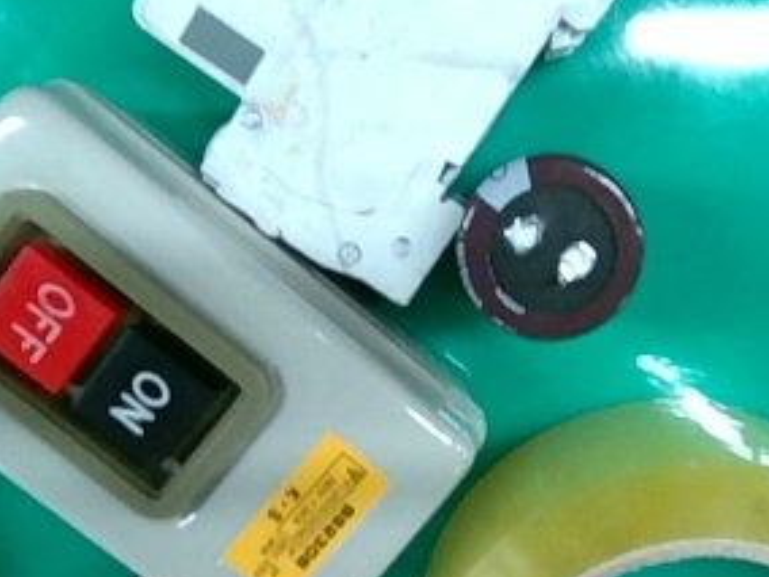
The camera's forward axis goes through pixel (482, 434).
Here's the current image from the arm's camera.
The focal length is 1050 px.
how far is the white breaker from the camera along each axis (x right, y down, z forward)? give three numbers in cm. Answer: [-1.6, -6.8, 17.6]
